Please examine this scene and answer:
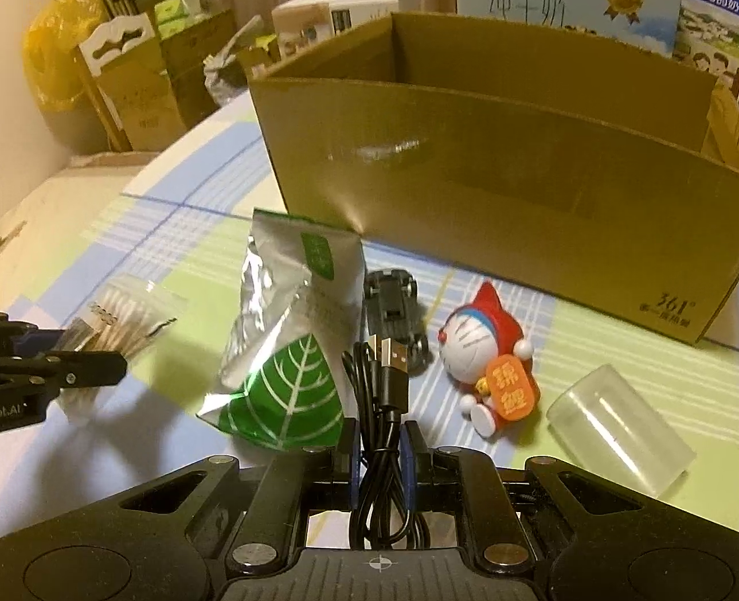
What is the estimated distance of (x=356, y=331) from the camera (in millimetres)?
251

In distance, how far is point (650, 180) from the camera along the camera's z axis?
0.569ft

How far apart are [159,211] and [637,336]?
17.41 inches

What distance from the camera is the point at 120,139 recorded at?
1.194m

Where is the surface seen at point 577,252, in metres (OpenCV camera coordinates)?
(0.122, -0.030, 0.231)

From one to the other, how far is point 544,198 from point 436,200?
0.230 ft

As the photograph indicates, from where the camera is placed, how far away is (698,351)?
22.1 cm

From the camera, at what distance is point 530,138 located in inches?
7.75

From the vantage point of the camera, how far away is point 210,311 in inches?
11.70

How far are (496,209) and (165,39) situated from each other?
3.702 ft

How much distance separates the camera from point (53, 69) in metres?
1.015

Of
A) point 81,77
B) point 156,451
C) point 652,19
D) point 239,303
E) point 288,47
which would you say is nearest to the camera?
point 156,451

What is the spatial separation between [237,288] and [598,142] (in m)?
0.256

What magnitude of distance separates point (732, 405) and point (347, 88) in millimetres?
307

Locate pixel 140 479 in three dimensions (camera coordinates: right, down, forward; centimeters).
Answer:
(-13.6, 10.3, 21.1)

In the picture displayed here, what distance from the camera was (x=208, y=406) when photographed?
196 mm

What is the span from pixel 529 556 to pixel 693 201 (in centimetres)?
19.8

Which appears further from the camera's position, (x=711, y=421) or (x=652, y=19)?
(x=652, y=19)

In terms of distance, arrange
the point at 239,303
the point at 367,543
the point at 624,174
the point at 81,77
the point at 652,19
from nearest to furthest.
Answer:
the point at 367,543
the point at 624,174
the point at 239,303
the point at 652,19
the point at 81,77

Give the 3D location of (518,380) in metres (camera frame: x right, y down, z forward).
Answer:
(0.069, 0.037, 0.189)

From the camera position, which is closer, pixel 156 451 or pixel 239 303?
pixel 156 451

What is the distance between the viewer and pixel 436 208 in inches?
10.53

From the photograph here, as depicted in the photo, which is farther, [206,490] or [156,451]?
[156,451]
